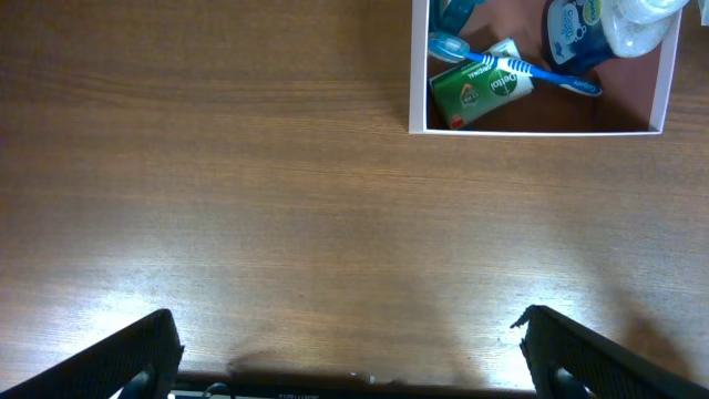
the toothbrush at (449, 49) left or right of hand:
right
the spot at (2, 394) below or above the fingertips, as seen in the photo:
below
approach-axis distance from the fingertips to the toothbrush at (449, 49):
279 mm
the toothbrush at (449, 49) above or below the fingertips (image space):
above
